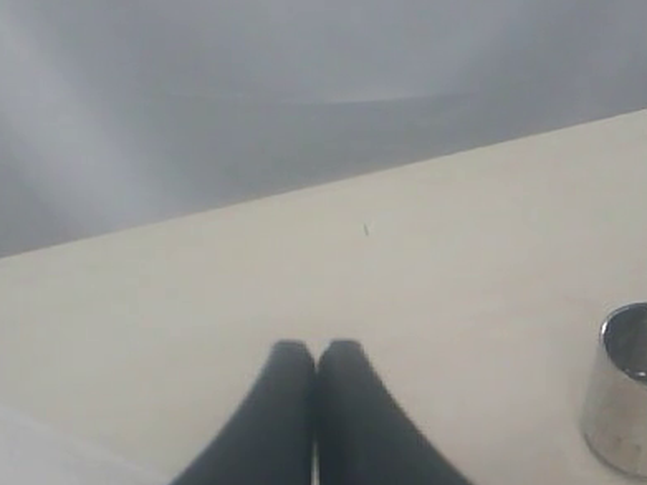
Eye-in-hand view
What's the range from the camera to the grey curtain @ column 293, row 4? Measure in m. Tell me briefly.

Along the camera's viewing axis, the grey curtain @ column 293, row 4 is 0.898 m out.

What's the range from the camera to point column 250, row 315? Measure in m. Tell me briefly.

Along the camera's viewing axis, point column 250, row 315 is 0.599 m out.

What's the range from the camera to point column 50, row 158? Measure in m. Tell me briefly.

Along the camera's viewing axis, point column 50, row 158 is 0.907 m out.

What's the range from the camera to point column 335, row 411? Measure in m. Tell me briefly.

Along the camera's viewing axis, point column 335, row 411 is 0.094 m out.

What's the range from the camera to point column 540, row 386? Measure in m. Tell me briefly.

Along the camera's viewing axis, point column 540, row 386 is 0.532 m out.

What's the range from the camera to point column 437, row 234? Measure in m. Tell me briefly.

Along the camera's viewing axis, point column 437, row 234 is 0.658 m out.

